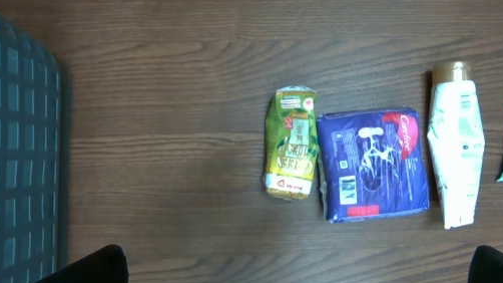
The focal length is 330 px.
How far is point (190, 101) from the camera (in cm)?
43.0
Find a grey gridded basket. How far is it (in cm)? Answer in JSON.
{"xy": [20, 93], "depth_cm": 31.3}
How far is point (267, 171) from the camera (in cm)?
39.9
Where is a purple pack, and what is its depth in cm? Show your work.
Position in the image: (374, 188)
Edges: (368, 111), (377, 218)
Apparent span = √((377 - 368)² + (218 - 111)²) = 107 px
Physical span ≈ 12.5 cm
Distance = focal length · physical span / apparent span = 330 · 12.5 / 107 = 38.6 cm
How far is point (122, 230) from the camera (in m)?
0.418
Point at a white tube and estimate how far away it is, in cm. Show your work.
Position in the image: (456, 133)
Edges: (443, 63), (470, 222)
Apparent span = √((470 - 443)² + (222 - 63)²) = 161 px
Physical span ≈ 20.7 cm
Distance = focal length · physical span / apparent span = 330 · 20.7 / 161 = 42.4 cm
